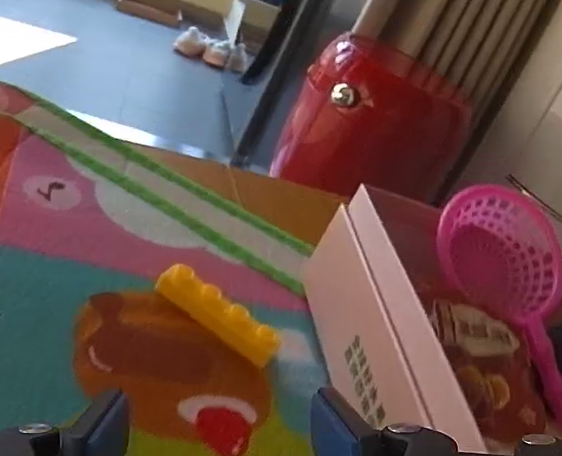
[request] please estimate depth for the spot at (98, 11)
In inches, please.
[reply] Approximately 91.3 inches
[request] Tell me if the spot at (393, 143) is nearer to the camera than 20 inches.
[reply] No
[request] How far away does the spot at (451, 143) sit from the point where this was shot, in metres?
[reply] Approximately 0.904 metres
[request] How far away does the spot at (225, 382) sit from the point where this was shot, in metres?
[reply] Approximately 0.252 metres
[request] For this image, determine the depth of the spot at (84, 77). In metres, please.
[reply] Approximately 1.782 metres
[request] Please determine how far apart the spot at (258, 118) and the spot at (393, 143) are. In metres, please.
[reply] Approximately 0.758 metres
